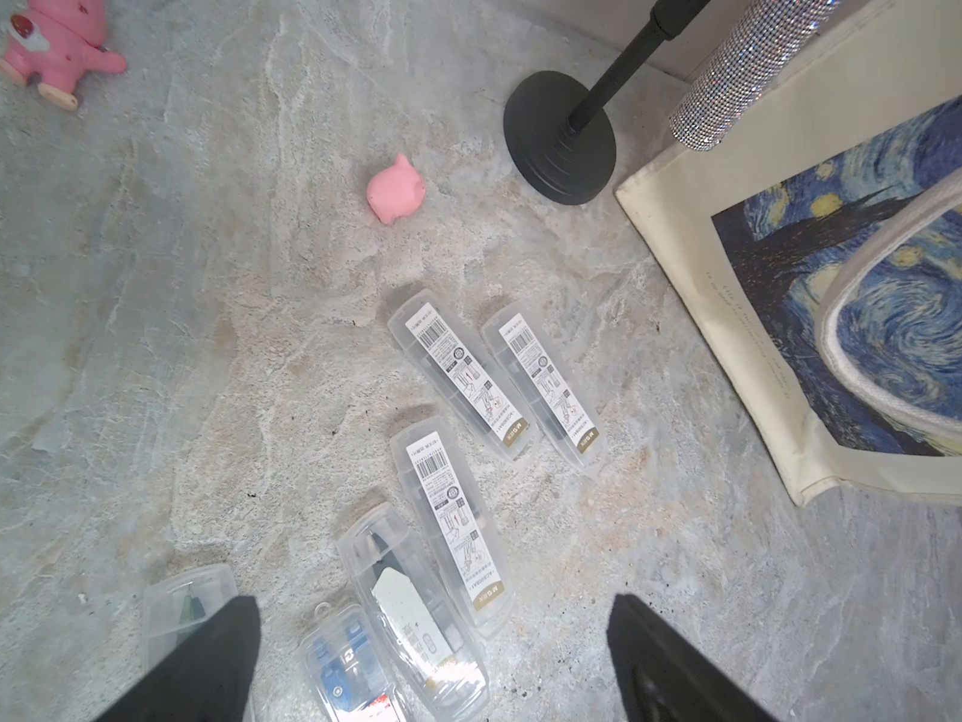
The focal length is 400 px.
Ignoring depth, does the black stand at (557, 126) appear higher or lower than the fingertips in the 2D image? In the 2D image, the black stand at (557, 126) appears higher than the fingertips.
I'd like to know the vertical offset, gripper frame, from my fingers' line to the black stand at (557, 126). Move 11.3 cm up.
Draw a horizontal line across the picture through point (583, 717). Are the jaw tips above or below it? The jaw tips appear above point (583, 717) in the picture.
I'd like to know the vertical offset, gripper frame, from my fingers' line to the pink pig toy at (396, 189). Move 7.2 cm up.
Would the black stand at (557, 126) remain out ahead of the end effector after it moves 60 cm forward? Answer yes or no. No
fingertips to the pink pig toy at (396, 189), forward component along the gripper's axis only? Close to 24.1 cm.
